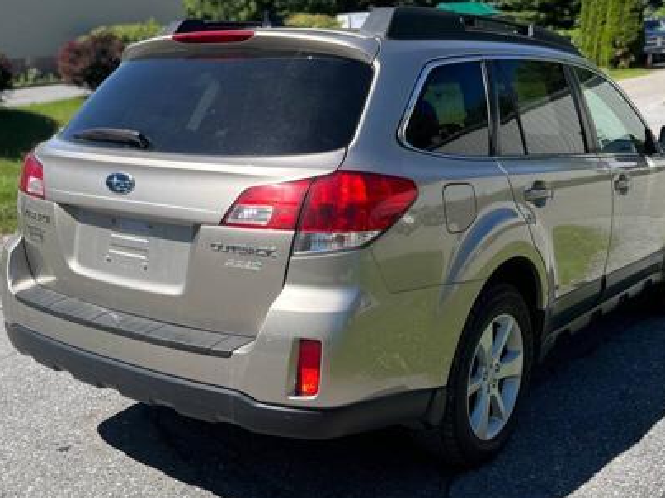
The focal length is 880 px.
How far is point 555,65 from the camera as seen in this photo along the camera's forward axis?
15.1 feet

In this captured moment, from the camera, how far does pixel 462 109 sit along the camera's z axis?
12.1ft

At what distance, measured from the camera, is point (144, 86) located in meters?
3.73

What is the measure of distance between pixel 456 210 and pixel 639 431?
5.35ft

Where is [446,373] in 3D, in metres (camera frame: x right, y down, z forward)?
(0.44, 0.48, 3.36)

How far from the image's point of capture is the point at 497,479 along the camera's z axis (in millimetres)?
3711

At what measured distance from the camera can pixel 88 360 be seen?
342 centimetres

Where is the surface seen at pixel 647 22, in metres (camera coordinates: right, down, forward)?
(15.19, -10.92, 42.88)

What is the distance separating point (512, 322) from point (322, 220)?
4.23ft

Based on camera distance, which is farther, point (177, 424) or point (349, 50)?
point (177, 424)

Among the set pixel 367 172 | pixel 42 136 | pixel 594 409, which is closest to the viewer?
pixel 367 172

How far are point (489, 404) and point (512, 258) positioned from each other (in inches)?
25.5

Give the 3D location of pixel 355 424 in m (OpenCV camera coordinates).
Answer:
(0.08, 0.62, 3.07)

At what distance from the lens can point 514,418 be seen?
13.2ft

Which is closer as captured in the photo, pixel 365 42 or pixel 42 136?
pixel 365 42

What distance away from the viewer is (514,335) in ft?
12.9

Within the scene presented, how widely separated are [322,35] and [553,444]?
6.96ft

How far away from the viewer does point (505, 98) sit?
13.2 feet

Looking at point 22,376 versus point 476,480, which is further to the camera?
point 22,376

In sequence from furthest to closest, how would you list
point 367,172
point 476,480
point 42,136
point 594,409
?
point 42,136, point 594,409, point 476,480, point 367,172

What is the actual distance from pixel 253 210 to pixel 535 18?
154ft

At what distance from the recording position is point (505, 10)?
163 feet

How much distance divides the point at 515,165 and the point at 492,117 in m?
0.23
